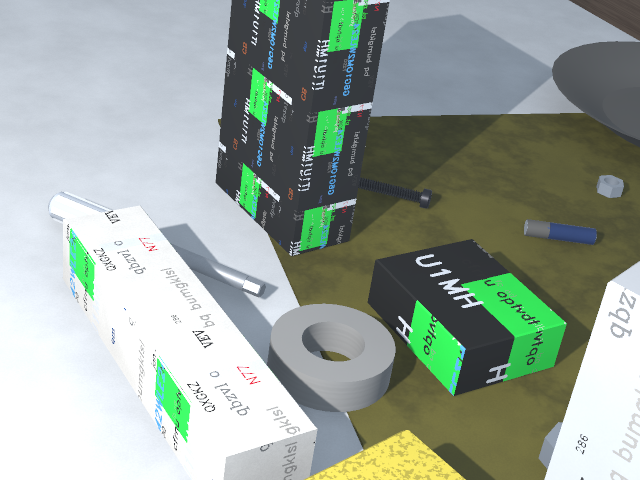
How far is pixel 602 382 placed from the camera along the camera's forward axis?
36.9 cm

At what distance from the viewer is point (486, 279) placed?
23.95 inches

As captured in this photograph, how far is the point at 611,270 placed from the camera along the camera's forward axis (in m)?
0.690

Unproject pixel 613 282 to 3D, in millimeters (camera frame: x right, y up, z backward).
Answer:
(92, -13, -354)

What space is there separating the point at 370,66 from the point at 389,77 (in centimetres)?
28.5

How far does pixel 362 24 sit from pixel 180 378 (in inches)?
8.55

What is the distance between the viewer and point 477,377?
1.871ft

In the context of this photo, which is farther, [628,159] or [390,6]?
[390,6]

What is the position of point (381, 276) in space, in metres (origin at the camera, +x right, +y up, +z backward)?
(0.033, -0.020, -0.609)

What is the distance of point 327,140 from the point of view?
0.625m

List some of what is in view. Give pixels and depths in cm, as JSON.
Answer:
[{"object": "nut", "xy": [610, 186], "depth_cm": 76.4}, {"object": "battery", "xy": [560, 232], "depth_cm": 70.6}]

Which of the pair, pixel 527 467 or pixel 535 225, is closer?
pixel 527 467

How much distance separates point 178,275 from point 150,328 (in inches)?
1.80

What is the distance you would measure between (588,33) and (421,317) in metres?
0.545

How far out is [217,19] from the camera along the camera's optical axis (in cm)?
95.2

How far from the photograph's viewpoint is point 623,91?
3.006 feet

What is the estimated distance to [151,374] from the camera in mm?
520

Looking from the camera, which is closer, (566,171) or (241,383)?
(241,383)
